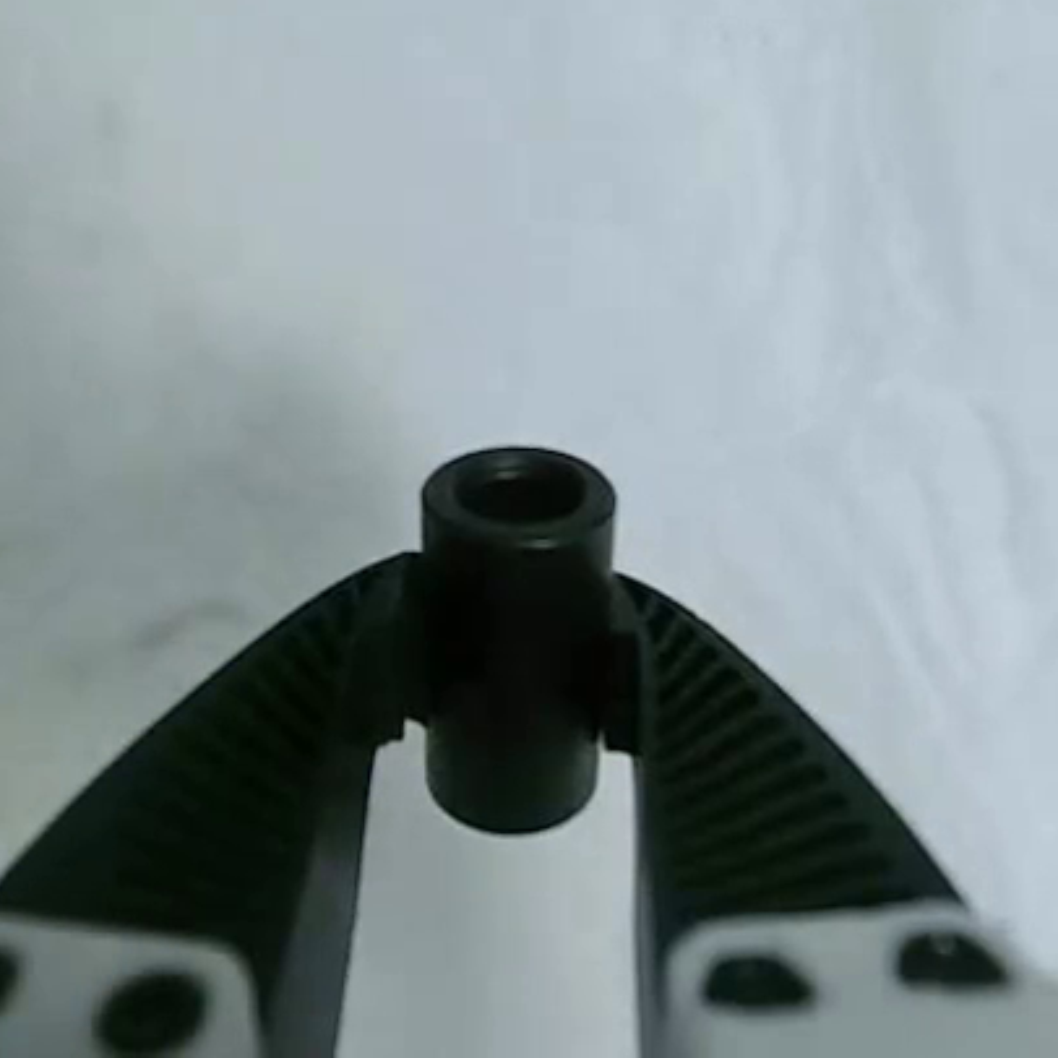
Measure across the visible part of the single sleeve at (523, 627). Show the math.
Actual size ≈ 4.4 cm
Opposite edges: (523, 449), (523, 832)
Size in pixels = 832 - 449 = 383 px
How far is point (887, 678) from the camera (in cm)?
17.8
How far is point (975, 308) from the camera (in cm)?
18.0
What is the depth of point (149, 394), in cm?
18.9
